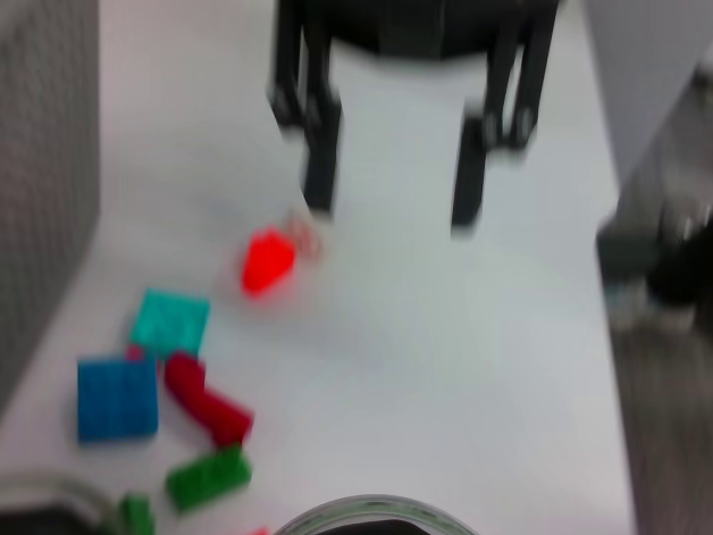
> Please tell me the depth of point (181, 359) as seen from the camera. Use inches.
I'd say 11.9 in.
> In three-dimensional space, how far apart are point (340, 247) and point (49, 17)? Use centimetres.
It comes to 20.2 cm.
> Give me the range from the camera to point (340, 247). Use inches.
I'd say 15.6 in.
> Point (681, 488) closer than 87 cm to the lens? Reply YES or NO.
NO
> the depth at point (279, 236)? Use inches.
14.6 in, roughly.
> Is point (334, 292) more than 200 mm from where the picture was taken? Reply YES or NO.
YES
